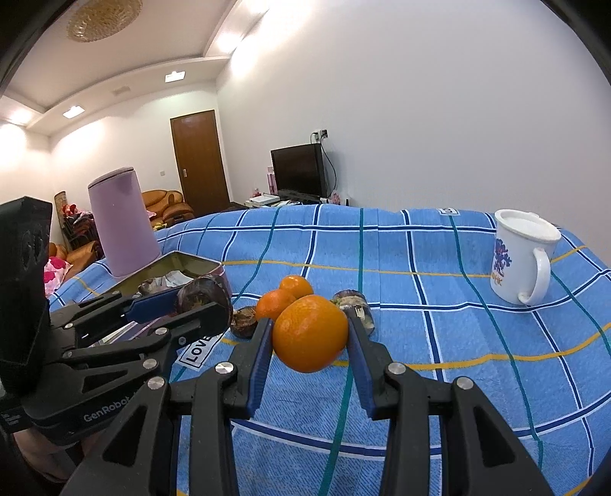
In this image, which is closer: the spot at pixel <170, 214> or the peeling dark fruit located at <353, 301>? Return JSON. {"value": "peeling dark fruit located at <353, 301>"}
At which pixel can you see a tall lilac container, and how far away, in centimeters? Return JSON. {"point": [122, 225], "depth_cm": 35.7}
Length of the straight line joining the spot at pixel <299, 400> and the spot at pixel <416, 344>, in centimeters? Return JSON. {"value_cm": 11.5}
